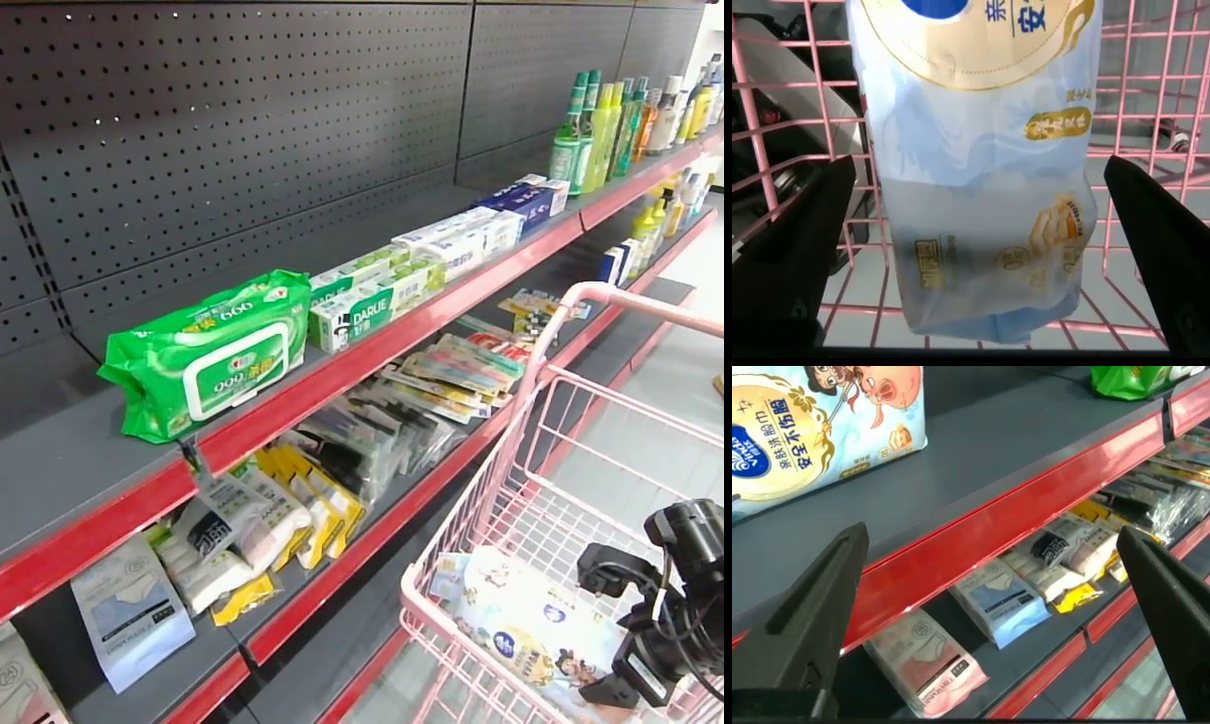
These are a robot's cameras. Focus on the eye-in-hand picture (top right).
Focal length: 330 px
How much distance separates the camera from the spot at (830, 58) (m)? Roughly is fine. 0.63 m
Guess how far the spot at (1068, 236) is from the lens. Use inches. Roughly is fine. 4 in
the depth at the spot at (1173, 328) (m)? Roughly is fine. 0.09 m
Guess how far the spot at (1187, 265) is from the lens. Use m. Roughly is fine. 0.09 m
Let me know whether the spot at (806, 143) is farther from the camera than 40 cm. yes
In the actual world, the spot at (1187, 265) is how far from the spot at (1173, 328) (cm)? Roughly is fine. 2 cm
